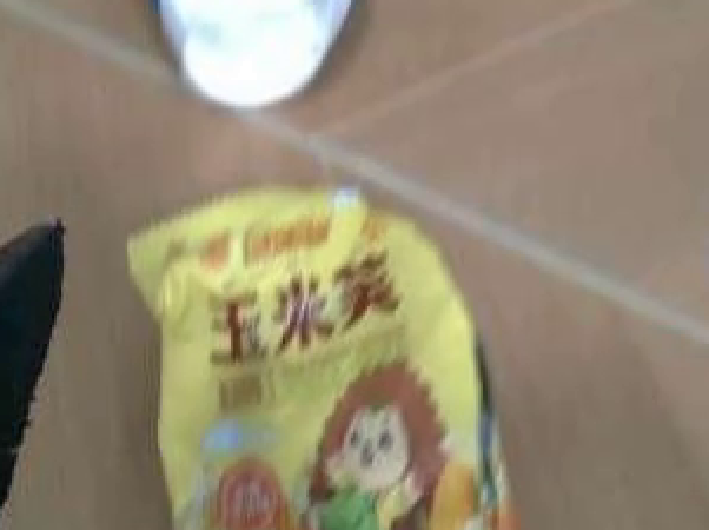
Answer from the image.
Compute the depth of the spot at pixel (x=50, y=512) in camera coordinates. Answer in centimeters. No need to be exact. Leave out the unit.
24
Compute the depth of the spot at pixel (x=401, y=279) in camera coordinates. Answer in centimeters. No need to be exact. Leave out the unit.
24
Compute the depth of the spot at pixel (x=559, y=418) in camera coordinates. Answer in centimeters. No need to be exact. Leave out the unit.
25
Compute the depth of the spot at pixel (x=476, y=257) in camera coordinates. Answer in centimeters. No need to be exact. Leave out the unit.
27
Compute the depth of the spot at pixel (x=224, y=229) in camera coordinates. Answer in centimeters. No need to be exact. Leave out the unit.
25
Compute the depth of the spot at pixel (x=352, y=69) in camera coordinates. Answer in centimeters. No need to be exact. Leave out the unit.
29
